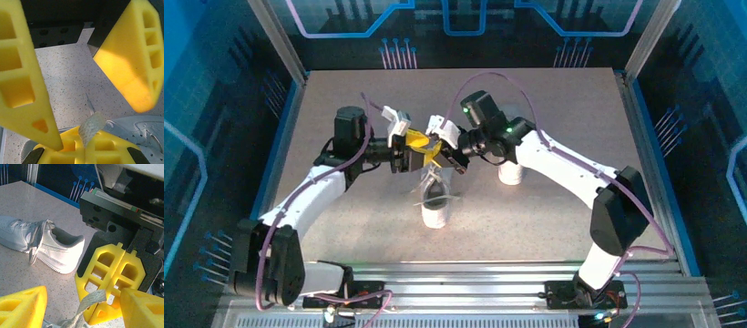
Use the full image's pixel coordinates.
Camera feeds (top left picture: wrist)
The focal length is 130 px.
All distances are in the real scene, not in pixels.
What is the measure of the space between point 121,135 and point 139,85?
155 mm

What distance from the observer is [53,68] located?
0.379 metres

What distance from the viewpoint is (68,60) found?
0.387 m

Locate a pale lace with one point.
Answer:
[91,128]

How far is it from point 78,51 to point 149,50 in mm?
335

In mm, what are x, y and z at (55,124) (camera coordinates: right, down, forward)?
(-11, 17, 53)

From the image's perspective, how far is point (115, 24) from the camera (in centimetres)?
8.7

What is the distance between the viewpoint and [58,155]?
0.058 metres

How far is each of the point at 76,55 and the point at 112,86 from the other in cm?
14.0

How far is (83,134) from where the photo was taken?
7.1 cm

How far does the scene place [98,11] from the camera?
99 mm

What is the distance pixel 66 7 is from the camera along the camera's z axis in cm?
8.6

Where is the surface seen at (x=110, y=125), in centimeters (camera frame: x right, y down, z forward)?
(5.0, 7.6, 23.0)

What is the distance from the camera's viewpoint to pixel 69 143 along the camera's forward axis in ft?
0.234

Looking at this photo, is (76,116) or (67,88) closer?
(76,116)

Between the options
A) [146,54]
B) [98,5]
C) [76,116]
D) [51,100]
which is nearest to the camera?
[146,54]

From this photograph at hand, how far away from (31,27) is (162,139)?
23.2cm

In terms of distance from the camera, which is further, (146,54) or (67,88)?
(67,88)
